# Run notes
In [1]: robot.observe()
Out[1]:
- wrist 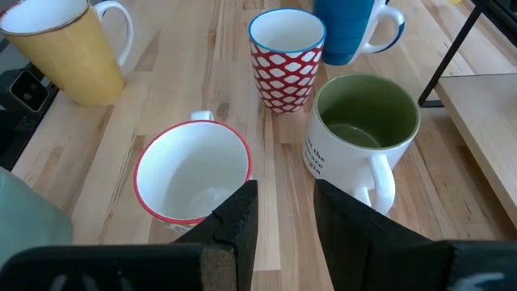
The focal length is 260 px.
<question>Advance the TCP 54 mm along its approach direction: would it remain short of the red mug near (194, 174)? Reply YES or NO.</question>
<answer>YES</answer>
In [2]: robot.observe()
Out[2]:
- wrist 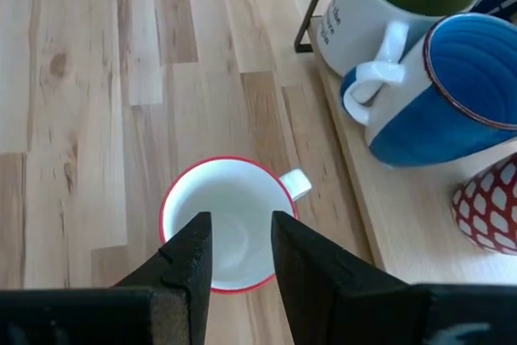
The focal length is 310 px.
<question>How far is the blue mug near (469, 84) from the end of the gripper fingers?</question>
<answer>232 mm</answer>
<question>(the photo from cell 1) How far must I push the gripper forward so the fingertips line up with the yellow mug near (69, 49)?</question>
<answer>215 mm</answer>
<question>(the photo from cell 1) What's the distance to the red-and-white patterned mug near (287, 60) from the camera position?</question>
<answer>267 mm</answer>
